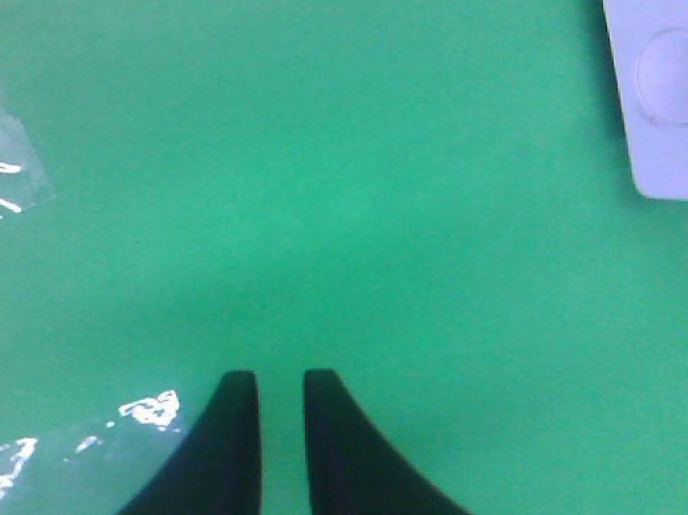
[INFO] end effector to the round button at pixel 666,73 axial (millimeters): 147
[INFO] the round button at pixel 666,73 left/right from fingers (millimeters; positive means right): 147
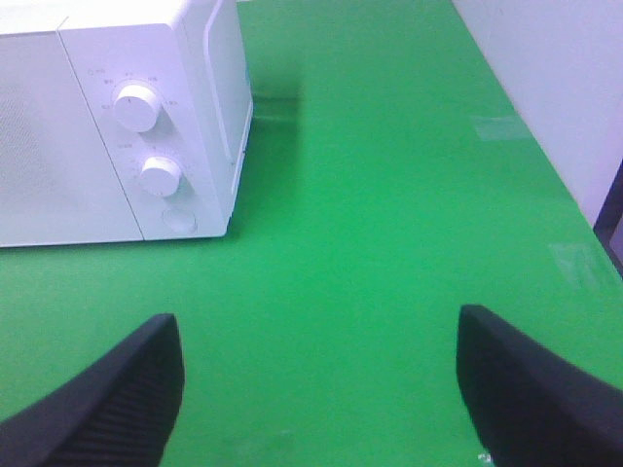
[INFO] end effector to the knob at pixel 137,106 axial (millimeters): 317
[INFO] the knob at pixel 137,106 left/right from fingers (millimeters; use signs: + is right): -139
